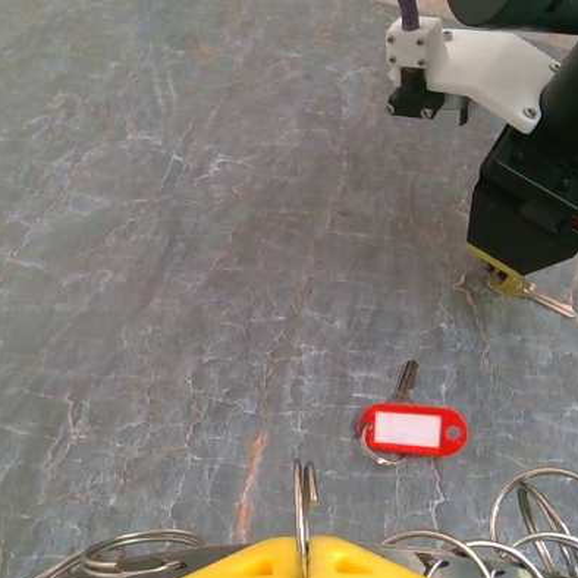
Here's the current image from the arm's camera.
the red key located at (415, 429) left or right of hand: right
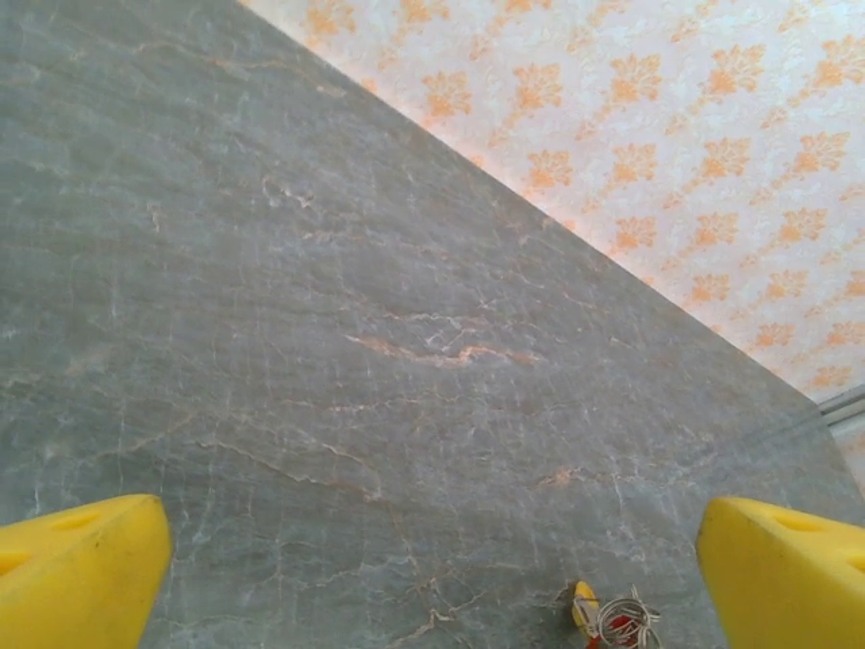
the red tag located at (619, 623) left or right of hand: right
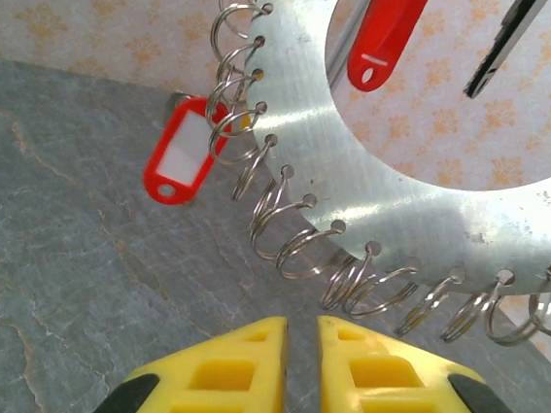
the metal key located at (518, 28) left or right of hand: right
